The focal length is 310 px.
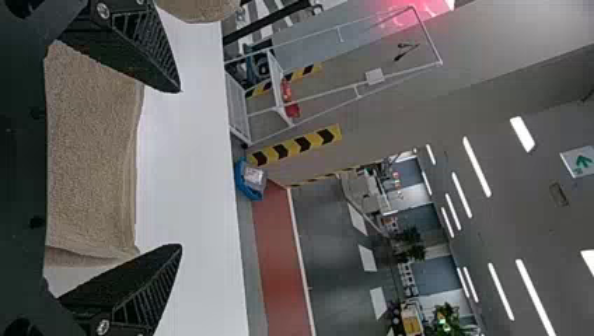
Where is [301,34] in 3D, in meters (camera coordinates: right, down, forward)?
(0.003, -1.192, 2.728)

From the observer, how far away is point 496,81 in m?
2.038

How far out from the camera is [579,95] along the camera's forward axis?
95.06 inches

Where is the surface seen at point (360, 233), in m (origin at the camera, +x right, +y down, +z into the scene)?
(1.451, 1.632, 7.466)

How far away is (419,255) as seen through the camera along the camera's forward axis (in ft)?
43.148

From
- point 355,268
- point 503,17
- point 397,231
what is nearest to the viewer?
point 503,17

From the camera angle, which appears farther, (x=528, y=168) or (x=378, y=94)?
(x=528, y=168)

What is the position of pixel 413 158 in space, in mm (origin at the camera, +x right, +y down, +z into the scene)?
(4514, -313, 12204)

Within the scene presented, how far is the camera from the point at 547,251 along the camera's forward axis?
4108 mm

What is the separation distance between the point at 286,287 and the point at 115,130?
2.486m

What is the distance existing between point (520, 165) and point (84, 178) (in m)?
4.970

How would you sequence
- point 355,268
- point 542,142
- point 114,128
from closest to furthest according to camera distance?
point 114,128, point 542,142, point 355,268

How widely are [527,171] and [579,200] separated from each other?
980 millimetres

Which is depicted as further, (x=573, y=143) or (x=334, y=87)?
(x=573, y=143)

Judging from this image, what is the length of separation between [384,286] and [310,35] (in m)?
8.006

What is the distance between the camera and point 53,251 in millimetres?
206

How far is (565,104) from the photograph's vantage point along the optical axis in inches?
107.95

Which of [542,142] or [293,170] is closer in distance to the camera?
[293,170]

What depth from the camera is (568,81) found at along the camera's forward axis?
2.193 meters

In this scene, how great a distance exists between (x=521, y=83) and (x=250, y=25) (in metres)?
1.999

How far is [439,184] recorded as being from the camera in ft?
35.234

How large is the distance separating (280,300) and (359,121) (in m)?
1.502

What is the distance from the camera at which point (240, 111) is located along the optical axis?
8.231 ft
